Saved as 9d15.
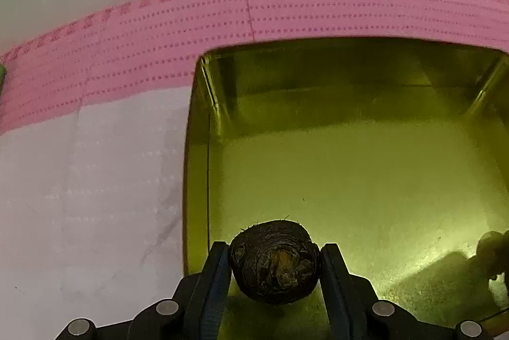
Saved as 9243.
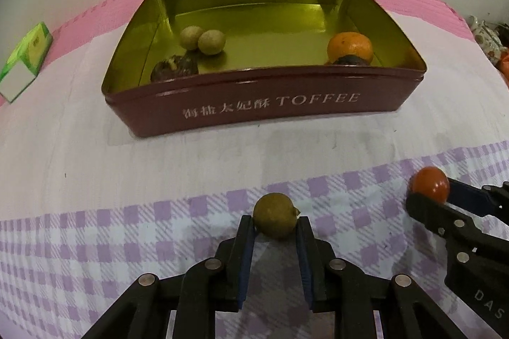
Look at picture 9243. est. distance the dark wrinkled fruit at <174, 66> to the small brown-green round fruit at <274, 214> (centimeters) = 13
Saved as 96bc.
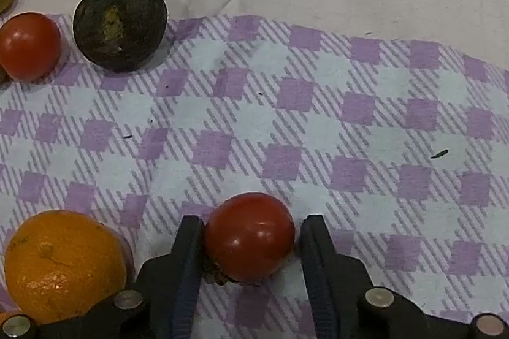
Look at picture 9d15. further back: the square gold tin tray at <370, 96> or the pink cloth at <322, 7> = pink cloth
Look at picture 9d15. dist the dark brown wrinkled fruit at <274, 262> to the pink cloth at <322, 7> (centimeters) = 25
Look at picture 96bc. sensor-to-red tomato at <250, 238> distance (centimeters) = 10
